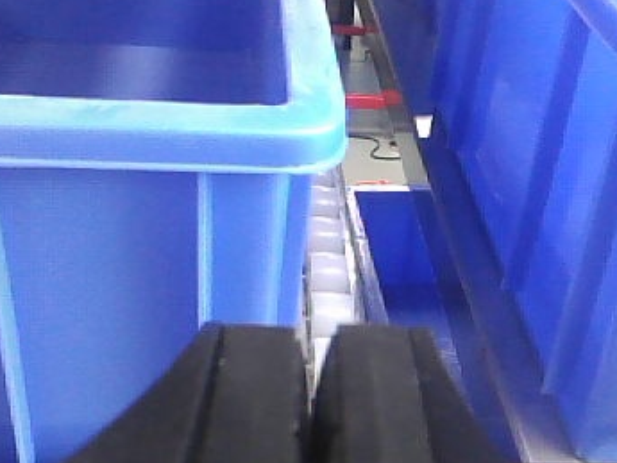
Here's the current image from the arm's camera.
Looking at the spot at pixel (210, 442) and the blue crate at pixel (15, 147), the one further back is the blue crate at pixel (15, 147).
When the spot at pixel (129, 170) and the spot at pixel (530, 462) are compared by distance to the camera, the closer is the spot at pixel (129, 170).
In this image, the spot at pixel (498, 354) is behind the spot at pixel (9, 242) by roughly 14.1cm.
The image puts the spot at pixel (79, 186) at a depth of 25.5cm.
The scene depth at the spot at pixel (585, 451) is 36.1cm.
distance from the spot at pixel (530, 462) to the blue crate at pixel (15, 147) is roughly 24.4cm
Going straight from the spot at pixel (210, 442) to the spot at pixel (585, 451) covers 30.8cm.
